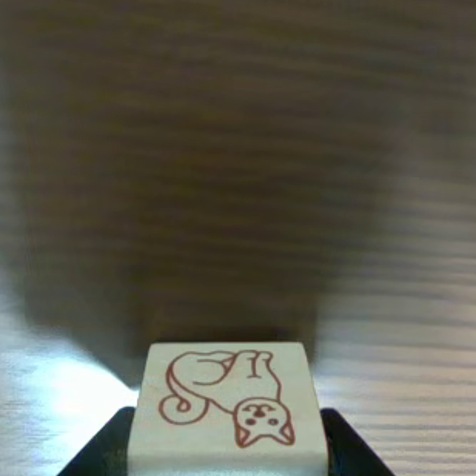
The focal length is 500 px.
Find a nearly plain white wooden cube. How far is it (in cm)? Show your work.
Pixel: (227, 458)
Endpoints: (130, 438), (324, 438)
Size in pixels = 324 - 130 = 194 px
Real size ≈ 3.0 cm
Depth = focal length × real size / size in pixels = 500 × 3.0 / 194 = 7.7 cm
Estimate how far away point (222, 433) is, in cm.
7.8
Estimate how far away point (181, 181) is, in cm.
8.6
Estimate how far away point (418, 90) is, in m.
0.084
